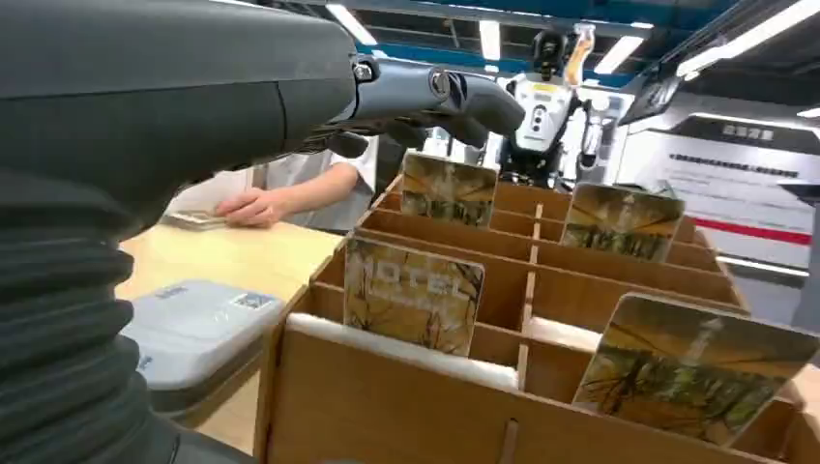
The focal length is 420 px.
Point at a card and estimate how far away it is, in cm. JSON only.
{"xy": [411, 287], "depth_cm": 13.6}
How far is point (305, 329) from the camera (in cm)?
14.5
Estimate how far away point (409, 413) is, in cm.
13.6
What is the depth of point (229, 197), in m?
0.635
